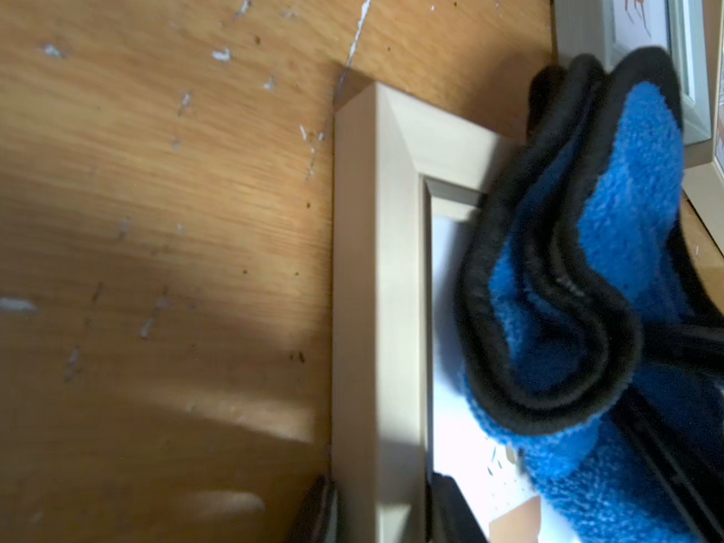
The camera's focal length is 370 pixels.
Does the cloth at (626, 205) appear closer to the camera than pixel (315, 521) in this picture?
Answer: nope
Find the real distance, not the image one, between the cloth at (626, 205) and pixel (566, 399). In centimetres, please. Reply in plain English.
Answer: About 5.5 cm, straight-line.
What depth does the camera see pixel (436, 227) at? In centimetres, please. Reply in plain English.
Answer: Maybe 10.0 cm.
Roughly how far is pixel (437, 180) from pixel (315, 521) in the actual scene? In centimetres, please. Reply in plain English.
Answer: Straight line: 8.0 cm.
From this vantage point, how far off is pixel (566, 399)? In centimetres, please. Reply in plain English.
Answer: Roughly 8.5 cm.
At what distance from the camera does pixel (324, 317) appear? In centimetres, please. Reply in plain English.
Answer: It's about 9.9 cm away.
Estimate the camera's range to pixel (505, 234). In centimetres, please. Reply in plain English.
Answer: I'd estimate 10.0 cm.
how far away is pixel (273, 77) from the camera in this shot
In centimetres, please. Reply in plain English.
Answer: I'd say 9.5 cm.
